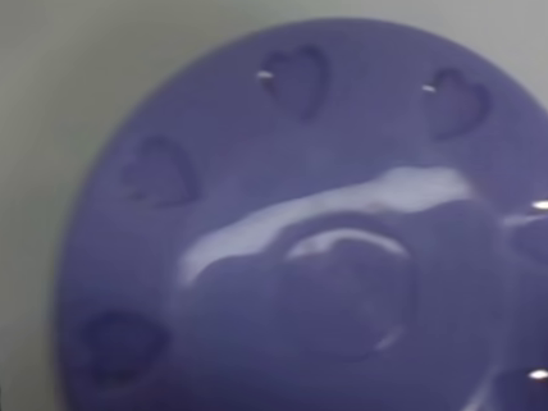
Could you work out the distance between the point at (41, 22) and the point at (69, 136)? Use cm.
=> Approximately 2.5 cm.
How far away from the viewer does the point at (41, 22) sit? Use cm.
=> 16.6 cm.
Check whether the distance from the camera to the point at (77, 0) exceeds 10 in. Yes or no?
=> no
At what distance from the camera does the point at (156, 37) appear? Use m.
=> It's about 0.169 m away.
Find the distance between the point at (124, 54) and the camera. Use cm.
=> I'd estimate 16.8 cm.
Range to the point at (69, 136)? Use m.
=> 0.165 m, roughly.
